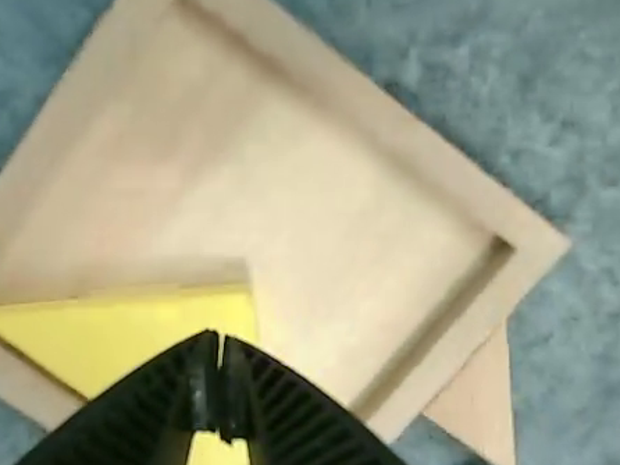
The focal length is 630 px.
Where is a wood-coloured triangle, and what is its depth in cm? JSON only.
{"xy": [483, 401], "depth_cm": 16.5}
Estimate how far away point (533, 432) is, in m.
0.177
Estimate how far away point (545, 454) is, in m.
0.179
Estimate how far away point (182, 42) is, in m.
0.151
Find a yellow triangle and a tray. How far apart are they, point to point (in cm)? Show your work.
Yellow triangle: at (100, 334), depth ≈ 16.2 cm
Tray: at (220, 149), depth ≈ 15.6 cm
Offset in the image plane ≈ 5.6 cm
Depth offset = 16.2 - 15.6 = 0.6 cm
Total distance = √(offset in the image plane² + depth offset²) = √(5.6² + 0.6²) = 5.6 cm
